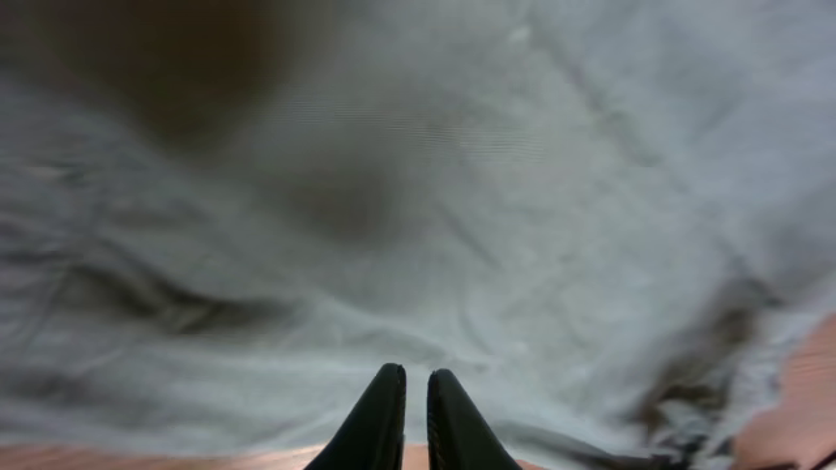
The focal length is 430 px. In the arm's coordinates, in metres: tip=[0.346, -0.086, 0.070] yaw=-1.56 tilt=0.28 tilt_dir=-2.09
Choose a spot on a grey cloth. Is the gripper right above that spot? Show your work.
Grey cloth: at (520, 184)
Going straight down, the gripper lands at: (366, 210)
Offset right in the picture ≈ 0.061 m
Offset up in the picture ≈ 0.004 m
Picture right, in the arm's axes = (cos(yaw), sin(yaw)) = (cos(-1.56), sin(-1.56)) = (0.011, -1.000)
Picture up, in the arm's axes = (-sin(yaw), cos(yaw)) = (1.000, 0.011)
Move = offset right · picture right + offset up · picture up = 0.061 · (0.011, -1.000) + 0.004 · (1.000, 0.011) = (0.005, -0.061) m
Target = tip + move = (0.346, -0.086) + (0.005, -0.061) = (0.351, -0.147) m
Length of the move = √(0.005² + (-0.061)²) = 0.061 m
Lined up (within 0.02 m)? 0.061 ≥ 0.02, so no
